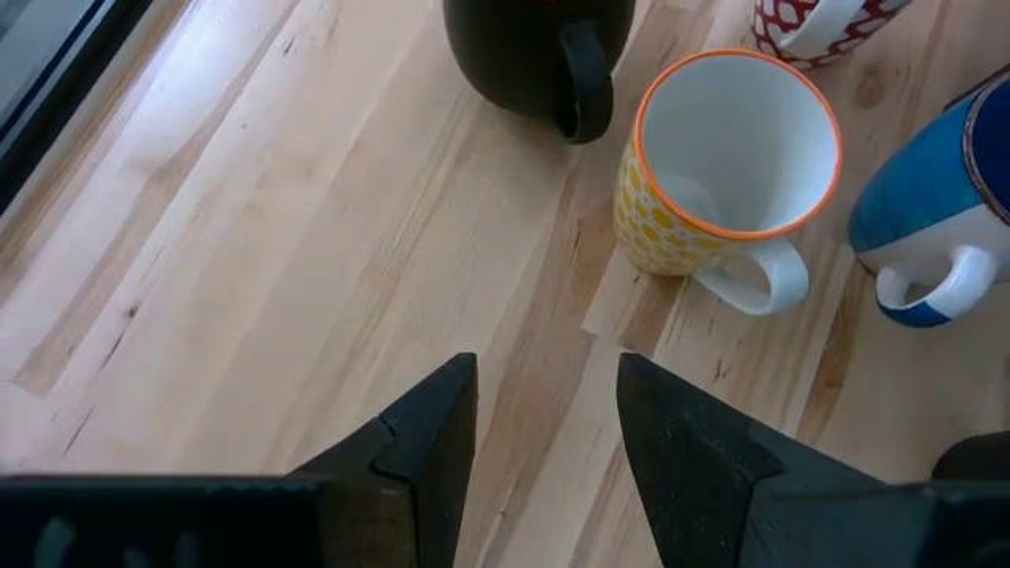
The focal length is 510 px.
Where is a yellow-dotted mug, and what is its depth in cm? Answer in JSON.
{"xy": [731, 163], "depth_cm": 27.0}
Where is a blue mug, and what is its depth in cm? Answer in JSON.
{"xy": [931, 213], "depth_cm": 22.9}
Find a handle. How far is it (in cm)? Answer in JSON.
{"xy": [952, 298], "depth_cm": 22.1}
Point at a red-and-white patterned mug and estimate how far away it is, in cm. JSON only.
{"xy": [808, 30], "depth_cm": 25.0}
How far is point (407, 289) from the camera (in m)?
0.305
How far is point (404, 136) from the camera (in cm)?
32.7
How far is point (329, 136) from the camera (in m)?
0.328
